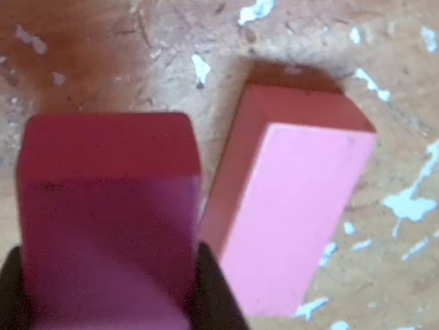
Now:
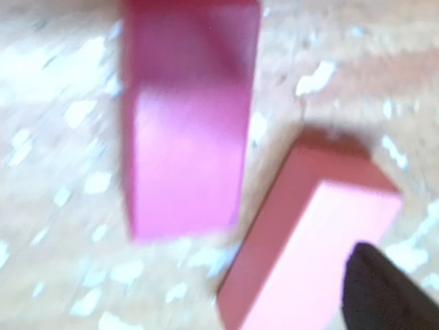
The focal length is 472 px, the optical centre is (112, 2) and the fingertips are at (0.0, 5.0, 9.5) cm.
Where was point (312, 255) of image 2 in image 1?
[276, 210]
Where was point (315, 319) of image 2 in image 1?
[294, 281]
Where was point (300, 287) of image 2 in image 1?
[271, 246]
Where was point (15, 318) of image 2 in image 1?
out of view
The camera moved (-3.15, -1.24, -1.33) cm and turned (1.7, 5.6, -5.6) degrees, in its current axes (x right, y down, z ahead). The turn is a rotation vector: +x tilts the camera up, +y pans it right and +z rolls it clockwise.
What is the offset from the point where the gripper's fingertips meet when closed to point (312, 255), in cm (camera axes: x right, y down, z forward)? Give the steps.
Match in image 1: (276, 210)
Lens distortion: small
Without the rotation = (276, 210) rotated by (-1.7, -5.6, 5.6) degrees = (207, 234)
Parallax in x = 207 - 312 = -105 px
Pixels from centre = 207 - 112 = 95 px
Depth = (focal length · move right - pixels from centre · move ahead) / parallax = (472 · (-3.15) - 95 · (-1.33)) / (-105) = (-1486.8 - (-126.35)) / (-105) = -1360.45 / (-105) = 13.0 cm
Right of the camera ≈ 5.5 cm
Down from the camera ≈ 6.5 cm
Offset = (right, down, depth) - fingertips = (5.5, 6.5, 13.0) - (0.0, 5.0, 9.5) = (5.5, 1.5, 3.5) cm
Would closing now pinch that exact spot? no
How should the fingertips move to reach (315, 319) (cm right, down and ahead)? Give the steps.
Match in image 1: (294, 281)
Lens distortion: small
Without the rotation = (294, 281) rotated by (-1.7, -5.6, 5.6) degrees = (218, 306)
Parallax in x = 218 - 315 = -97 px
Pixels from centre = 218 - 112 = 106 px
Depth = (focal length · move right - pixels from centre · move ahead) / parallax = (472 · (-3.15) - 106 · (-1.33)) / (-97) = (-1486.8 - (-140.98)) / (-97) = -1345.82 / (-97) = 13.9 cm
Right of the camera ≈ 6.0 cm
Down from the camera ≈ 8.8 cm
Offset = (right, down, depth) - fingertips = (6.0, 8.8, 13.9) - (0.0, 5.0, 9.5) = (6.0, 3.8, 4.4) cm
Would closing now pinch that exact spot? no
